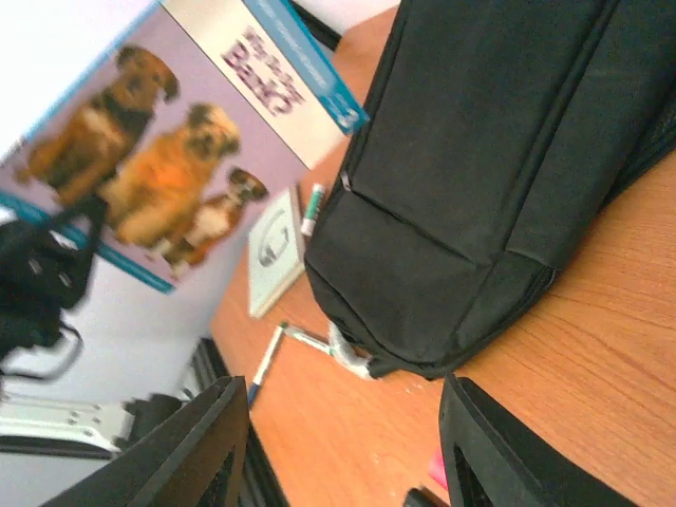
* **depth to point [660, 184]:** 26.7 cm
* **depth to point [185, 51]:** 26.5 cm
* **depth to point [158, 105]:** 27.9 cm
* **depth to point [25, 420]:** 54.3 cm
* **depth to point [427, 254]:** 36.6 cm
